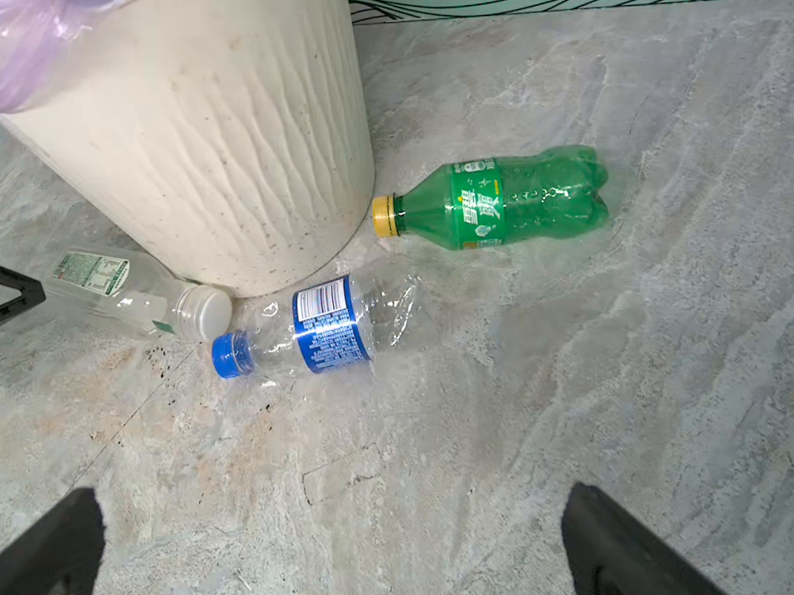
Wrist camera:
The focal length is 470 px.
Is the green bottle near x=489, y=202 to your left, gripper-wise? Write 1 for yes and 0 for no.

0

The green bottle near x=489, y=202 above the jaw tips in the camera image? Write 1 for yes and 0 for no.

1

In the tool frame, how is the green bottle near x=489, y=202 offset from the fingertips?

11.1 cm to the right, then 3.1 cm down, then 23.4 cm forward

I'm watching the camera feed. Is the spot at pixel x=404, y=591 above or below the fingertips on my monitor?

below

